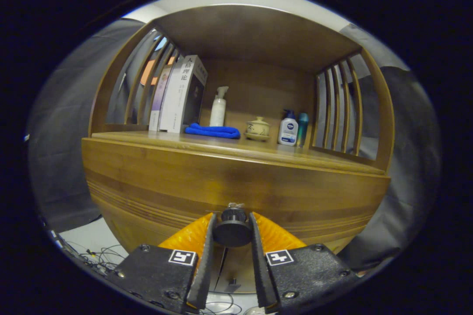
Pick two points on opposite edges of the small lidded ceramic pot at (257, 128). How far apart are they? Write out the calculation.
True size ≈ 7.1 cm
Edge pixels: (246, 127), (269, 129)
Size in the image = √((269 − 246)² + (129 − 127)²) = 23 px
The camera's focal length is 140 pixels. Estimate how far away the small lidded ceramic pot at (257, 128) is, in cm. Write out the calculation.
Depth = focal length × true size ÷ size in the image = 140 × 7.1 ÷ 23 = 43.2 cm
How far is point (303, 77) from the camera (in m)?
0.428
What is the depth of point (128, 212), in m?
0.144
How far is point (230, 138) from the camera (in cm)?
34.5
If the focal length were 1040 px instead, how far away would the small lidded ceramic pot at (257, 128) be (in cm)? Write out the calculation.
Depth = focal length × true size ÷ size in the image = 1040 × 7.1 ÷ 23 = 321.0 cm
